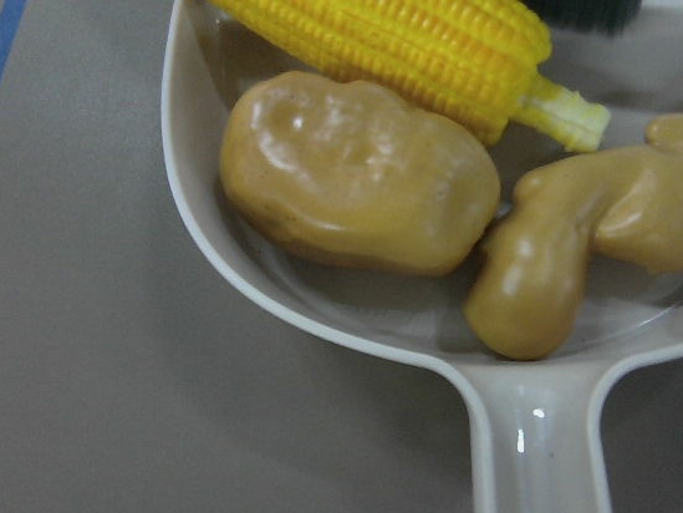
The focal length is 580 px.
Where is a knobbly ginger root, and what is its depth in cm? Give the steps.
Pixel: (635, 204)
Edges: (587, 154), (662, 272)
Apparent size = sqrt((662 - 587)^2 + (272 - 154)^2) = 140 px
Actual size ≈ 4.7 cm
Distance from the camera = focal length * actual size / apparent size = 580 * 4.7 / 140 = 19.5 cm
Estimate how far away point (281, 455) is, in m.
0.209
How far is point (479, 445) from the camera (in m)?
0.141
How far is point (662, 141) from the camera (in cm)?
20.4
